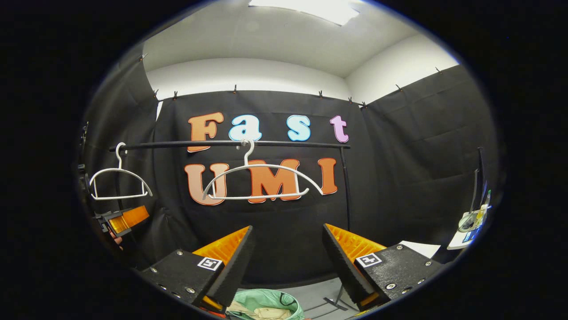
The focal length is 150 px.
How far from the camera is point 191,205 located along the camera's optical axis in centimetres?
82.6

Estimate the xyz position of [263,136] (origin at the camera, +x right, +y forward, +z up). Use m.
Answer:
(-0.165, 1.067, 0.236)

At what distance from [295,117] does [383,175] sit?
106.5 cm

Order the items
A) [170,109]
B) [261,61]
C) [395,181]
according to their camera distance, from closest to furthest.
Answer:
[170,109]
[395,181]
[261,61]

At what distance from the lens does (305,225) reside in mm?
981

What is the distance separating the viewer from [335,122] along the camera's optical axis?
1.254 m

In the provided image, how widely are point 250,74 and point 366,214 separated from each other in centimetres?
239.1

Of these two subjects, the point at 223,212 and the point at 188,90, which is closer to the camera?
the point at 223,212

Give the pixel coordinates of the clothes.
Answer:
(255, 311)

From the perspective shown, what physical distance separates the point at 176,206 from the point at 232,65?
207.7 cm

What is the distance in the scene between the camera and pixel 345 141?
4.072 feet

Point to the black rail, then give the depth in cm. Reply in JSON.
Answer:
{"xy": [284, 143], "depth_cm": 50.6}

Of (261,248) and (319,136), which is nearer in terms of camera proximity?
(261,248)

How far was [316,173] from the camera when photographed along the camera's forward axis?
1089 mm

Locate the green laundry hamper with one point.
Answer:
(284, 298)

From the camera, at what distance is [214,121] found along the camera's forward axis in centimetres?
98.9

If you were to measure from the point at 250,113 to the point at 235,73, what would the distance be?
3.587 ft

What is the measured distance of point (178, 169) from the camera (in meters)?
0.842

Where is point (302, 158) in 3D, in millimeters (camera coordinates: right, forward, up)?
(136, 1090, 47)

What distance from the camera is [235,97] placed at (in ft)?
3.523
